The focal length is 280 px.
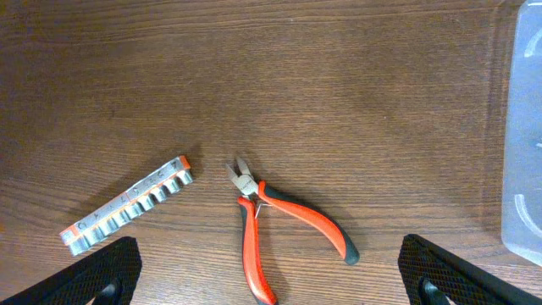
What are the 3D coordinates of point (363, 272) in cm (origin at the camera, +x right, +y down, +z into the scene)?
(6.2, 8.1, 18.5)

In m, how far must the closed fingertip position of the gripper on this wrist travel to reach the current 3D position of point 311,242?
0.11

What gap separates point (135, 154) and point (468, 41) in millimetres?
270

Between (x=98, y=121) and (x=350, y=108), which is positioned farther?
(x=98, y=121)

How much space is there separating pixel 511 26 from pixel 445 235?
0.15 meters

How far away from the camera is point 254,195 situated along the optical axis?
8.08 inches

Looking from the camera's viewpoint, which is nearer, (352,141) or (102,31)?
(352,141)

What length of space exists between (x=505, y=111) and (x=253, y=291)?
20.7 centimetres

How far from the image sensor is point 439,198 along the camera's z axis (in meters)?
0.18

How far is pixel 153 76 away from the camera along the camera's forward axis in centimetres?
24.1

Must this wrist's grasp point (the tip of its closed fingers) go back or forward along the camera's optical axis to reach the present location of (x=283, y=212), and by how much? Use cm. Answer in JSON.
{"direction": "forward", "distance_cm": 10.6}

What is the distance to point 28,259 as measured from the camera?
243 millimetres

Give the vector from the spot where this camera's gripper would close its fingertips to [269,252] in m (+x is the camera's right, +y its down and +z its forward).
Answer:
(-0.001, 0.038, 0.105)

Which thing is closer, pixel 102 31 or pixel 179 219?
pixel 179 219

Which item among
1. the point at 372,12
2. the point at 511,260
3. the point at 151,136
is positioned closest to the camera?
the point at 511,260

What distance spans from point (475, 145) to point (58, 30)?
1.239 feet

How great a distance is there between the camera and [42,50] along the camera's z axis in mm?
272

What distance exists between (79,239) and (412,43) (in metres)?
0.29

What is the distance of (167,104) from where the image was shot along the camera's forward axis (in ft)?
0.77

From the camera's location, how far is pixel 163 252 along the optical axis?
0.713 feet

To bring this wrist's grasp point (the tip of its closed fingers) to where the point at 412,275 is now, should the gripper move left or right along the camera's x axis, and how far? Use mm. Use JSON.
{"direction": "right", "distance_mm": 46}

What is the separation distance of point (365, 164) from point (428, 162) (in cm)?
4.2

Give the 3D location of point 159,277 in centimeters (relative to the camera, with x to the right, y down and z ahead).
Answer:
(-8.9, 9.8, 21.5)

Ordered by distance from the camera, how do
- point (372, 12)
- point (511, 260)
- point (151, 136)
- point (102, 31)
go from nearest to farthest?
point (511, 260) → point (372, 12) → point (151, 136) → point (102, 31)

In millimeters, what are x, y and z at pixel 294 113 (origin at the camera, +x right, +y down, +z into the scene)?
(17, -31, 210)

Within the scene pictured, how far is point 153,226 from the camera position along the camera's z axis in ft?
0.73

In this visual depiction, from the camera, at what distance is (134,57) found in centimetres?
24.8
